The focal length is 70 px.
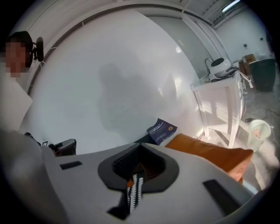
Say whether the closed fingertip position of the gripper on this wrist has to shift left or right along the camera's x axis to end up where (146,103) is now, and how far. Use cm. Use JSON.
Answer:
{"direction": "right", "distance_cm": 6.8}

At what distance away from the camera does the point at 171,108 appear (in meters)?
0.63

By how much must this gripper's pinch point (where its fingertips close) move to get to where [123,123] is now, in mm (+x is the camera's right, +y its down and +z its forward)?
(-143, 61, 480)

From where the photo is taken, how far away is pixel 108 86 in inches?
21.44

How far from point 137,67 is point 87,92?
534 millimetres

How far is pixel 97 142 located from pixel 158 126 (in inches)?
24.91

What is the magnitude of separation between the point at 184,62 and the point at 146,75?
534mm

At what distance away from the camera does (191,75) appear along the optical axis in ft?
2.06

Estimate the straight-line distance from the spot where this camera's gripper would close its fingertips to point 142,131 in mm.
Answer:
526

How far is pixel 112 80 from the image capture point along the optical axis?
1.782ft

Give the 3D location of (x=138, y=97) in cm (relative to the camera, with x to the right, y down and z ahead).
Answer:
(-1.0, -11.9, 58.2)

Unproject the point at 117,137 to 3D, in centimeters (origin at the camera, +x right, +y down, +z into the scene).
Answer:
(-22.0, 25.0, 59.1)

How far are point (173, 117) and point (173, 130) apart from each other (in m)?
0.28

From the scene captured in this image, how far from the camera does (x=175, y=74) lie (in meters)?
0.60

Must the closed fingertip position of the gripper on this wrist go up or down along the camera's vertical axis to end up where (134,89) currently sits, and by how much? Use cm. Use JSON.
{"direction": "up", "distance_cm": 24.2}

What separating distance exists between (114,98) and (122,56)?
43.7cm

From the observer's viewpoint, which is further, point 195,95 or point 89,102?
point 195,95

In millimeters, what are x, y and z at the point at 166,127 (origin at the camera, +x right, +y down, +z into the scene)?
(196, 122, 464)

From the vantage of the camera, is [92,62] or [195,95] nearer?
[92,62]

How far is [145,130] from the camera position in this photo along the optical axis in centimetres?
61.3

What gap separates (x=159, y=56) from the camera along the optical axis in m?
0.57

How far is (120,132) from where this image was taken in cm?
59.0

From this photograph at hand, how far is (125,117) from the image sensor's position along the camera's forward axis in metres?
0.58

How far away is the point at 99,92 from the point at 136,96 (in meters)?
0.34
